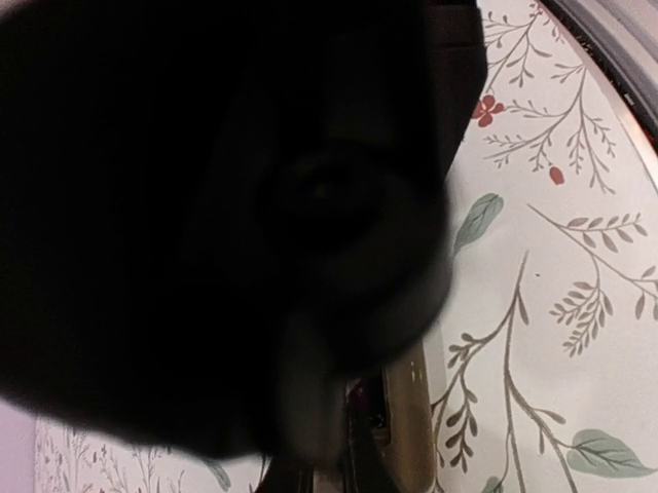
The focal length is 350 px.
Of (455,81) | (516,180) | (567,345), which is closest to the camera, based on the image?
(455,81)

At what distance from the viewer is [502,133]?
0.136 meters

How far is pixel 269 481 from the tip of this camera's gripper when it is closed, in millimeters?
38

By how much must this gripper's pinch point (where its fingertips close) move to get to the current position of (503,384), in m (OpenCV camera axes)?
(0.059, -0.004, 0.008)

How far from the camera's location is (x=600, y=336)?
87mm

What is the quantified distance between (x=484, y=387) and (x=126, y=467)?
257 millimetres

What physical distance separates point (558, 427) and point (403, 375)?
0.057m

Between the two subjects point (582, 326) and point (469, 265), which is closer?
point (582, 326)

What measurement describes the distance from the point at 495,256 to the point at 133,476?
275mm

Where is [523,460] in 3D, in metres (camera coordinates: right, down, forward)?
(0.064, 0.071, 0.086)

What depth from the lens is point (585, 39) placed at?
12.7 cm

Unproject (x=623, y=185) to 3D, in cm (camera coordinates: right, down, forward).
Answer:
(11.1, -2.1, 9.7)

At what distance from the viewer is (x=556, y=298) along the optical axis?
10.1 cm

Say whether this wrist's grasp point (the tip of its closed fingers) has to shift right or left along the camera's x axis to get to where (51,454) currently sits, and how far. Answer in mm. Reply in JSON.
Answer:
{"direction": "left", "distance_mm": 360}

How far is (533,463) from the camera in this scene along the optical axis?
8.4cm

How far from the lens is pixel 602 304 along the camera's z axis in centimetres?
9.0

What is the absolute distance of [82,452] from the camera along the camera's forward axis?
0.250 meters

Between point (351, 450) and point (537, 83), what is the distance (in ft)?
0.542

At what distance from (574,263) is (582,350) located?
0.030 m

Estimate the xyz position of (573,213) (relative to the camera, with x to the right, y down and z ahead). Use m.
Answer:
(0.091, -0.011, 0.107)

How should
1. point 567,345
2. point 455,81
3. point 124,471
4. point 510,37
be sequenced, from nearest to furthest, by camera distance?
1. point 455,81
2. point 567,345
3. point 510,37
4. point 124,471

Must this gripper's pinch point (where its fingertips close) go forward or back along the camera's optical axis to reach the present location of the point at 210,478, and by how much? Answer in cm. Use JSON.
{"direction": "forward", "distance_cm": 6.0}

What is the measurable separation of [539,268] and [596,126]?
0.067 metres

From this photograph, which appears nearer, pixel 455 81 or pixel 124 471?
pixel 455 81

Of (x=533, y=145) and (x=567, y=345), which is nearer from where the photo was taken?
(x=567, y=345)

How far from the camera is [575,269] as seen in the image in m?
0.100

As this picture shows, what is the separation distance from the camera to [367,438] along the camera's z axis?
73mm
